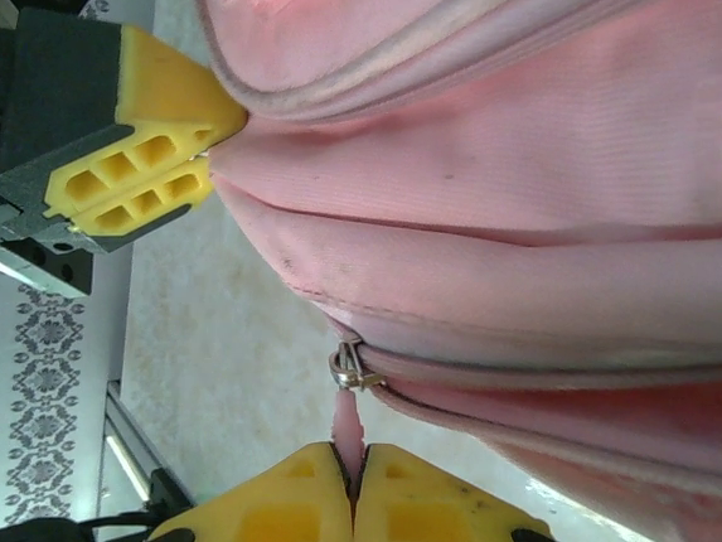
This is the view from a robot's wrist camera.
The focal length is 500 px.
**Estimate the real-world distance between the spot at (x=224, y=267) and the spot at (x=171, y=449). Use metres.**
0.195 m

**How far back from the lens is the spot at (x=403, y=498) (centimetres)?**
7.0 cm

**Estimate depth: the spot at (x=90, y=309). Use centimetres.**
61.0 cm

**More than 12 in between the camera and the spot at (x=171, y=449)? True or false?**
True

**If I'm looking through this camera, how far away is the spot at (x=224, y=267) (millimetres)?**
381 mm

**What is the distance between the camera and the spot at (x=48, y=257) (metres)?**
0.170 m

